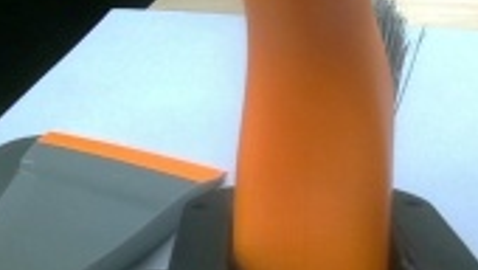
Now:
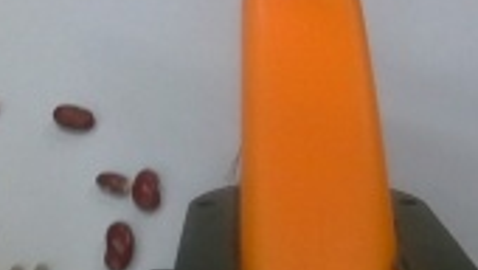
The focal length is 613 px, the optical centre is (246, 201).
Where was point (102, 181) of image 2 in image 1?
out of view
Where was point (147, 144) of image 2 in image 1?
out of view
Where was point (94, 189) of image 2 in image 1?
out of view
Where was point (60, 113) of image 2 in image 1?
out of view
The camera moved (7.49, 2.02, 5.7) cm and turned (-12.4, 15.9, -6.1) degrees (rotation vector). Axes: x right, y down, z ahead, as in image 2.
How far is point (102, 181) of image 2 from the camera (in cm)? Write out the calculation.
Same point in image 1: out of view, so can't triangulate
Estimated depth ≈ 20.0 cm
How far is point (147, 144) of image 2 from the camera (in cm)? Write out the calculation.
Same point in image 1: out of view, so can't triangulate
Estimated depth ≈ 20.8 cm
